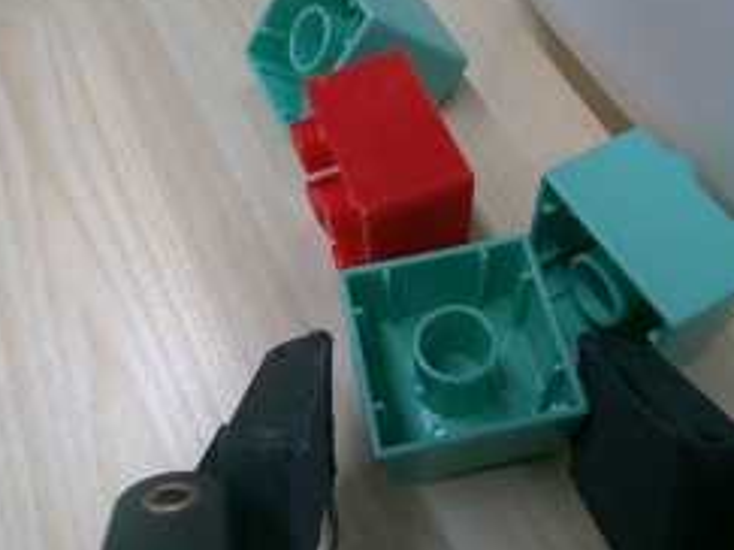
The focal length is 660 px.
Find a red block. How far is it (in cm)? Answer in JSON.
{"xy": [391, 179], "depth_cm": 10.3}
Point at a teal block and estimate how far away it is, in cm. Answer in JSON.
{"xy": [333, 22], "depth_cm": 13.0}
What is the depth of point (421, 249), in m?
0.112
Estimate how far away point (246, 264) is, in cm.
13.4
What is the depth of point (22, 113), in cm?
15.6
